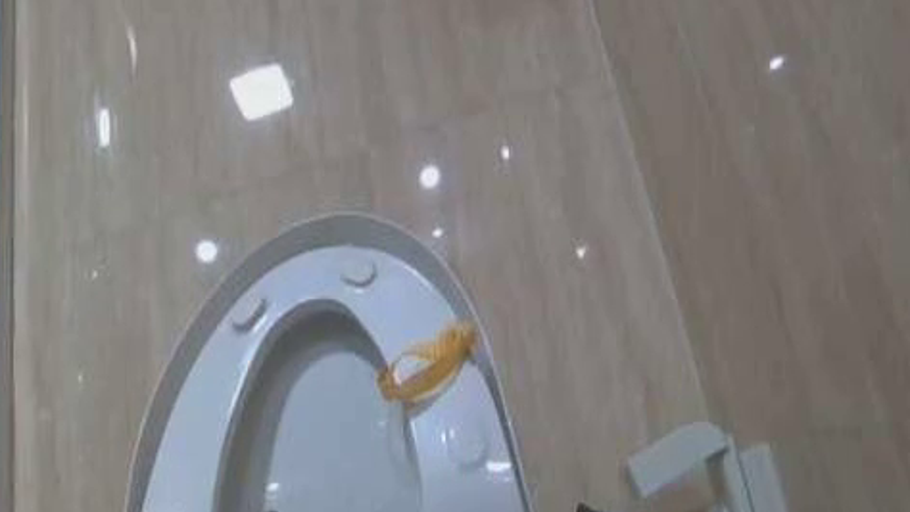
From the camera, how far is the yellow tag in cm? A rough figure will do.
58 centimetres

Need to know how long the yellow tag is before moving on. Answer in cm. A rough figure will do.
9 centimetres

